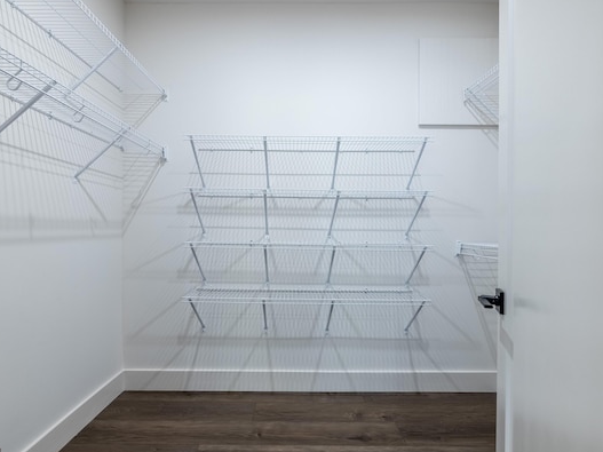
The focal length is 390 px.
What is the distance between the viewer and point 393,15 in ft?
8.33

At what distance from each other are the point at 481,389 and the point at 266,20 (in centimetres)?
279

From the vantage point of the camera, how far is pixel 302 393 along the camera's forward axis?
249 centimetres

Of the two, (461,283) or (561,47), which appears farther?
(461,283)

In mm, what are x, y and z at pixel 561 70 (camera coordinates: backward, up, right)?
(-893, 353, 589)

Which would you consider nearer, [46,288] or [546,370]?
[546,370]

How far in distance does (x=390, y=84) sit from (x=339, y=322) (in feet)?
5.22

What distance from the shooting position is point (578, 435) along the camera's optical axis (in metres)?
0.81

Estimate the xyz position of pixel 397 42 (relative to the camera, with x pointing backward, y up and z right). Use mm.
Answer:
(-2545, 1193, 626)

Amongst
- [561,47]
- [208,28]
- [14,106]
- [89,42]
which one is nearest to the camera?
[561,47]

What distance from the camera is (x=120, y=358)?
2.48 meters

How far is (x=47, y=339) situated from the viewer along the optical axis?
5.65ft

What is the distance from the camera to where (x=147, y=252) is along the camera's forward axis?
2.52m

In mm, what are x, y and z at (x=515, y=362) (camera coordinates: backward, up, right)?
(-1080, -376, 591)

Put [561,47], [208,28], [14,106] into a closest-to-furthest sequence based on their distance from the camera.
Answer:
[561,47], [14,106], [208,28]

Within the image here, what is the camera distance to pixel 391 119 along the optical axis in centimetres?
255

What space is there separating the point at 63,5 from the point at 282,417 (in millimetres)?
2370

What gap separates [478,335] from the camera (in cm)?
257

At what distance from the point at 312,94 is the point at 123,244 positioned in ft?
5.18

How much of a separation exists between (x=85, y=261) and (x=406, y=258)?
6.30 feet

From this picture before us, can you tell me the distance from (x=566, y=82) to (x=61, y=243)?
2.02 m

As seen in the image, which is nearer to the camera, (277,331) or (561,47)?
(561,47)

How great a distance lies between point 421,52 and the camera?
2.54 metres
